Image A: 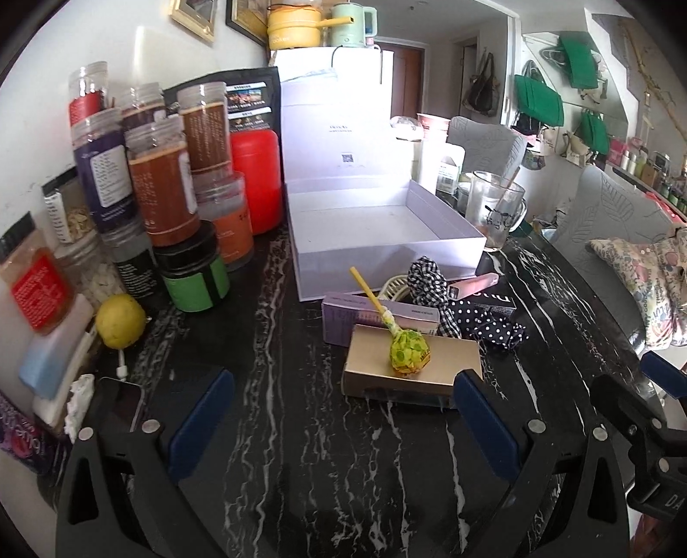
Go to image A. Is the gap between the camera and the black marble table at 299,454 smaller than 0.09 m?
no
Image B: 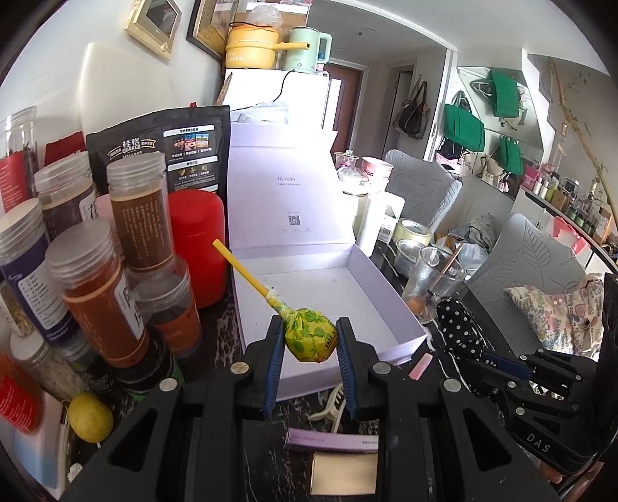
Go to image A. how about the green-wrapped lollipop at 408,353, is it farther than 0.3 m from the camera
no
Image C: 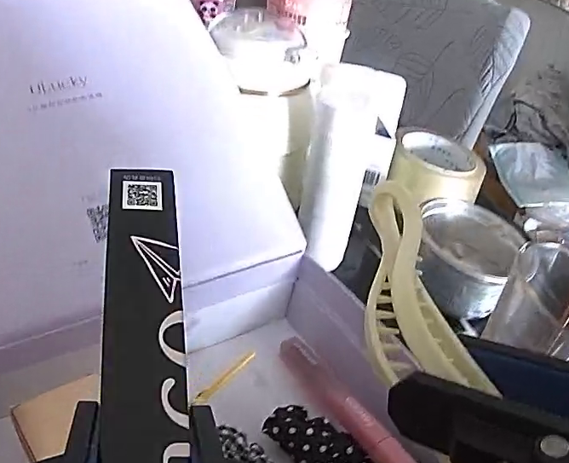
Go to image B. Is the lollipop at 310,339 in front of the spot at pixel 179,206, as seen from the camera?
yes
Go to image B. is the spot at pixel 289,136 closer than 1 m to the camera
yes
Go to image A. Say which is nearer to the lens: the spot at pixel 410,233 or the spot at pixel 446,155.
the spot at pixel 410,233
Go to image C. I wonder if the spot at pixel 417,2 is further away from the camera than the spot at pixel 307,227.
yes
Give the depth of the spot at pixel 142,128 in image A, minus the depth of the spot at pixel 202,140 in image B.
-0.166 m
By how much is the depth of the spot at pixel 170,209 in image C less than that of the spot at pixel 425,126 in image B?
1.595 m
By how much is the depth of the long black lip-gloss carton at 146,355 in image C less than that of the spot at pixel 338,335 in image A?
0.114 m
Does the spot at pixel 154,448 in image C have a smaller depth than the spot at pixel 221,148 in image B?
yes
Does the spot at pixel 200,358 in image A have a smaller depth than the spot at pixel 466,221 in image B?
yes
